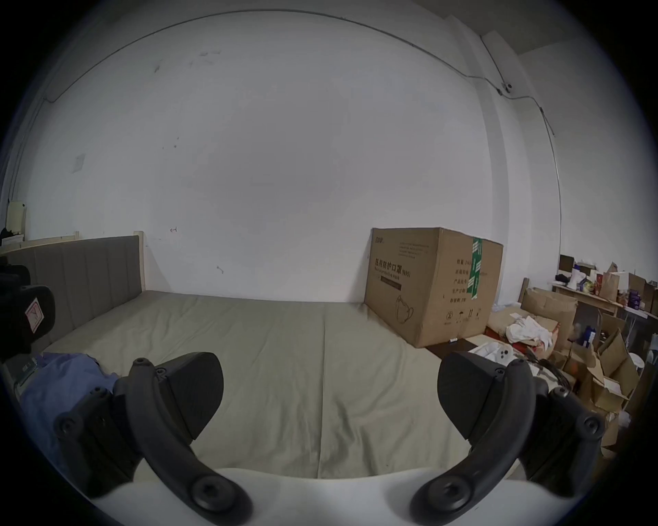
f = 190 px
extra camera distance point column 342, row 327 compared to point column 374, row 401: 45.2 cm.
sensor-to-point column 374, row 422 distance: 34.6 cm.
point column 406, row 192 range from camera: 123.4 cm.
